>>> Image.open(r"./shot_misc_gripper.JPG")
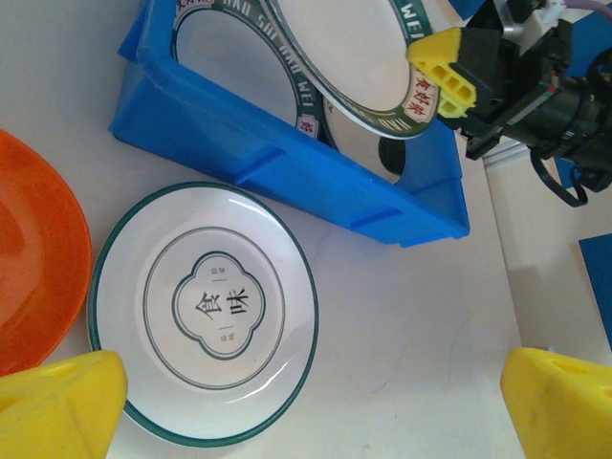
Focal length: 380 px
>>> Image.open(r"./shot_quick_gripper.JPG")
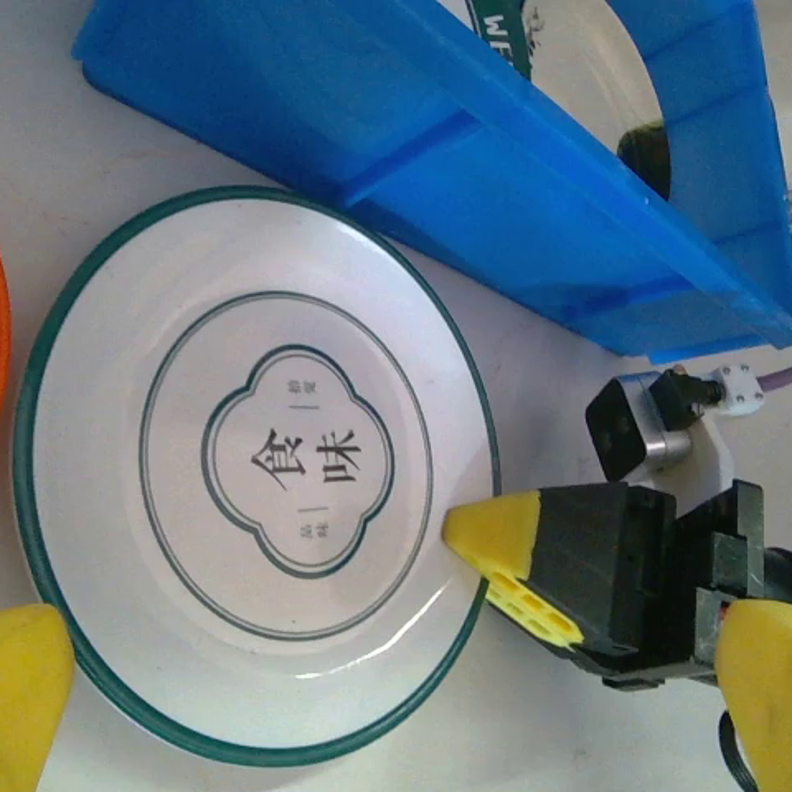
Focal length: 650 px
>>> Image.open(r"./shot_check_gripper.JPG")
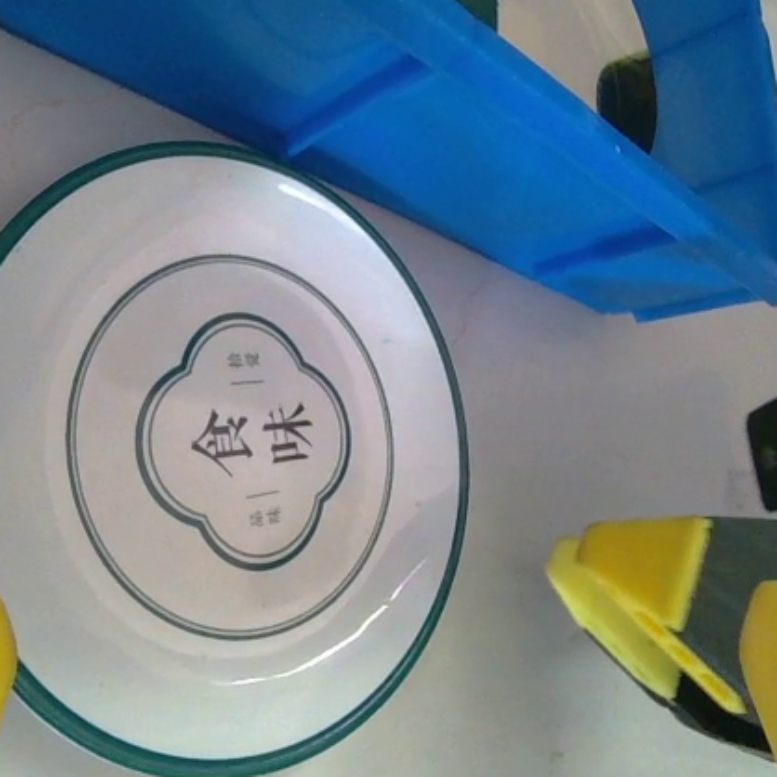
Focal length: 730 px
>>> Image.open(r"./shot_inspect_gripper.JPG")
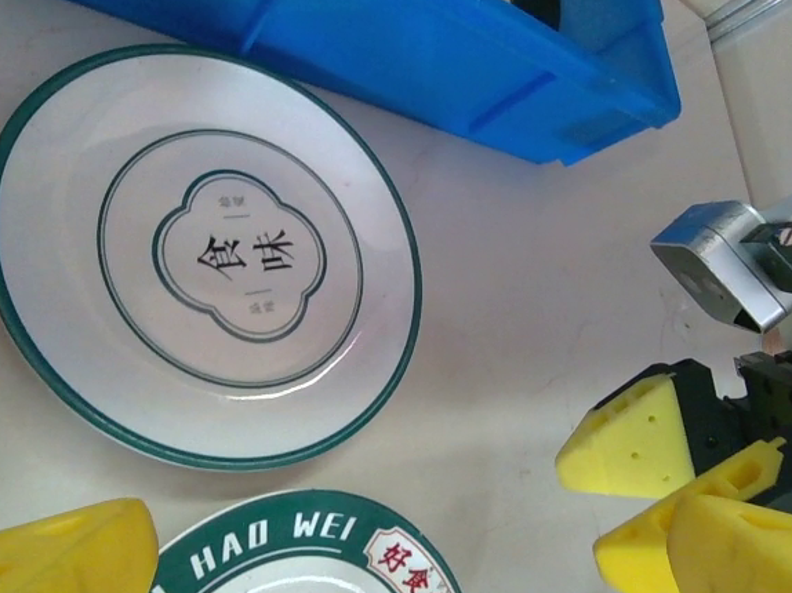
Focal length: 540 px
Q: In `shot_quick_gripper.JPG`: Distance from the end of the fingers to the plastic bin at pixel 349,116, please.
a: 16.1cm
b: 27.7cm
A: a
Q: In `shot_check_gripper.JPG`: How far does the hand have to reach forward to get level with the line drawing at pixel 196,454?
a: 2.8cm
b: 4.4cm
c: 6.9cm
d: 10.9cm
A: d
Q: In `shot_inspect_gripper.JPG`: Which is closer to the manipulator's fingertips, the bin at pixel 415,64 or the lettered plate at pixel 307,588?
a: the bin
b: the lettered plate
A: b
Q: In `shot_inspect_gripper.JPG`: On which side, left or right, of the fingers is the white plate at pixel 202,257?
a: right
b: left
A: b
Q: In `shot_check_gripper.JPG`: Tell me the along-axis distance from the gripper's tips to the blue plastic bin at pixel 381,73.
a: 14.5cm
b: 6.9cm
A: a
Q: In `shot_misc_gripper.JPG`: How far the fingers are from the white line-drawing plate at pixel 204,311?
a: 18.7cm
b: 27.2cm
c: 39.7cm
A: a
